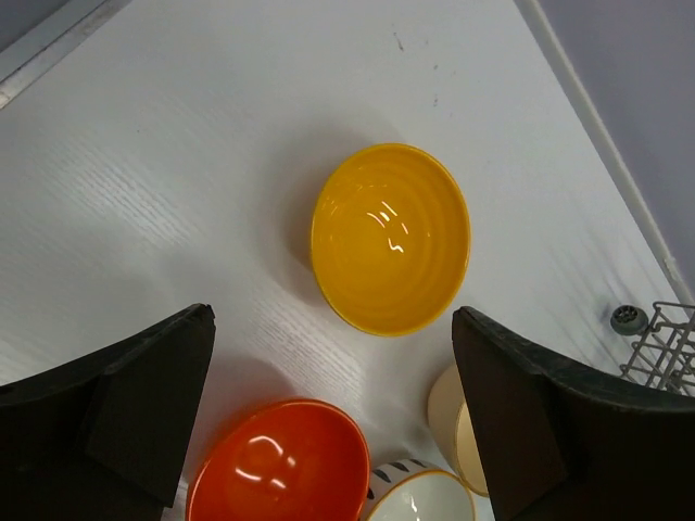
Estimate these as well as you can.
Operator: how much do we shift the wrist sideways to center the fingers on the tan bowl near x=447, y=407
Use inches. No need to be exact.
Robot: My estimate is 3 inches right.
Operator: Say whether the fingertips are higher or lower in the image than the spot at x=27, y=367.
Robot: The fingertips are higher in the image.
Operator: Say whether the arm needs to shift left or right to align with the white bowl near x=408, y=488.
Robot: Should be right.
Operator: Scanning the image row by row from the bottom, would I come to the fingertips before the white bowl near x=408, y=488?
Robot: No.
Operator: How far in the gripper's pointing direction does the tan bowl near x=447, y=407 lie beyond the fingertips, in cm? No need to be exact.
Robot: About 3 centimetres.
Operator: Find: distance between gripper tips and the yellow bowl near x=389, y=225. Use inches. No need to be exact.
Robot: 7 inches.
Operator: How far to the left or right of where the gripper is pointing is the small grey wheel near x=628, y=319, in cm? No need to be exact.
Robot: It comes to 30 centimetres right.
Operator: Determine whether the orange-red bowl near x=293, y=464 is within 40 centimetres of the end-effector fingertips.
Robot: yes
